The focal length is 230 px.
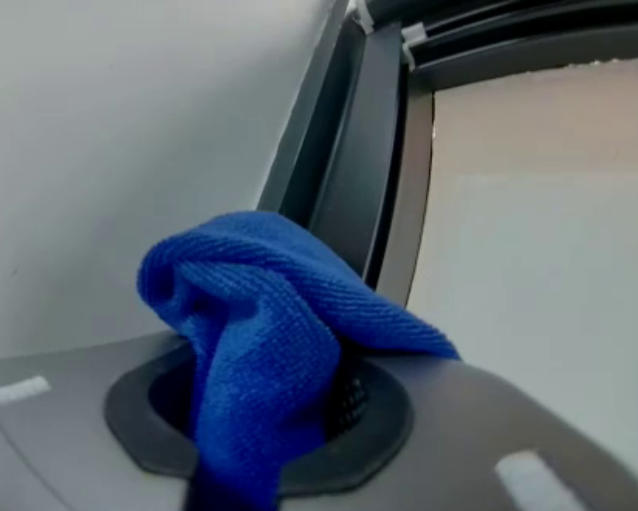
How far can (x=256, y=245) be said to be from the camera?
6.6cm

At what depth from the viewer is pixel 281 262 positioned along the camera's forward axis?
0.221ft

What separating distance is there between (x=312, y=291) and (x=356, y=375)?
0.119 ft

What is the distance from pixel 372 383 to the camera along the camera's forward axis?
7.3 cm

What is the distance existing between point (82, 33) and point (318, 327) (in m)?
0.201

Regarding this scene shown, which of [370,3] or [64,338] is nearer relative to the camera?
[64,338]

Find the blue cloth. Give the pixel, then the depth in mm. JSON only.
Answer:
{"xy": [265, 344], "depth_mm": 66}

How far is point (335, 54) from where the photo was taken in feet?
0.535

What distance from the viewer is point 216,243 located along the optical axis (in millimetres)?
63

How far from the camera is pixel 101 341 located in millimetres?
104

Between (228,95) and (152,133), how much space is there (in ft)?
0.216

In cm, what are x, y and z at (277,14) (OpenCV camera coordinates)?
(-2.7, -23.0, 15.1)

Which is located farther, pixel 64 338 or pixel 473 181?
pixel 473 181

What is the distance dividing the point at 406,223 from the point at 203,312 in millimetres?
131

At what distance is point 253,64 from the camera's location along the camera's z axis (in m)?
0.145

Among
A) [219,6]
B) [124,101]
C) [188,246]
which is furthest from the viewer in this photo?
[219,6]

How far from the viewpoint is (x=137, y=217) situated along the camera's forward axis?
109 mm

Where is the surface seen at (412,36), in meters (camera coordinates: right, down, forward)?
(0.078, -0.151, 0.124)
